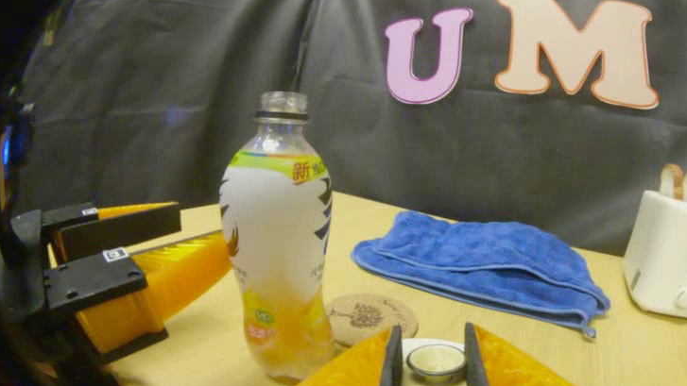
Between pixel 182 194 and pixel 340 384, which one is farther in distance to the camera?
pixel 182 194

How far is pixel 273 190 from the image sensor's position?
136 mm

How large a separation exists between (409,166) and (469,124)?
209 millimetres

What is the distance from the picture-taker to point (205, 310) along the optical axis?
28.0 centimetres

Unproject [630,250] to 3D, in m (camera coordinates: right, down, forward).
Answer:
(0.451, 0.104, 0.315)

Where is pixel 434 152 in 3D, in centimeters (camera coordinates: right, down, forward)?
(22.7, -12.0, 74.1)

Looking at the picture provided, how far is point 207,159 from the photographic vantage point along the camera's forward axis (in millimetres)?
942

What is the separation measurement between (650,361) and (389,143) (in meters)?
0.807

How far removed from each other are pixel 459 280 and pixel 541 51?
0.604m

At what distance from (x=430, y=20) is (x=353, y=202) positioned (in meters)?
0.627

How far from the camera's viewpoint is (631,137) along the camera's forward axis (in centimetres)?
38.9

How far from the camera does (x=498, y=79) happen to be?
59.6cm

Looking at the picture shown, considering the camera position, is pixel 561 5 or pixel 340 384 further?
pixel 561 5

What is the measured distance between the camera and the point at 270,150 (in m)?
0.142

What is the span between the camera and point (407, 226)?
468mm

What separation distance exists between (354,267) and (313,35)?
1.050m

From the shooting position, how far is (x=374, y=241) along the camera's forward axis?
46.8cm

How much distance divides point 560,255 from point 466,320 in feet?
0.639

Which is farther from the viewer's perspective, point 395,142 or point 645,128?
point 395,142

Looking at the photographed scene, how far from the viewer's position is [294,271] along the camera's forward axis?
0.492ft

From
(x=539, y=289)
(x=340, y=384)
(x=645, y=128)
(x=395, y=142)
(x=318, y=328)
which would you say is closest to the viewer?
(x=340, y=384)

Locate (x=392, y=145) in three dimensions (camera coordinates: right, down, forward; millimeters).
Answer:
(133, -150, 833)

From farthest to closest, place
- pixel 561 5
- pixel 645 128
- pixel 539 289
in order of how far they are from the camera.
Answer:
pixel 561 5 > pixel 645 128 > pixel 539 289
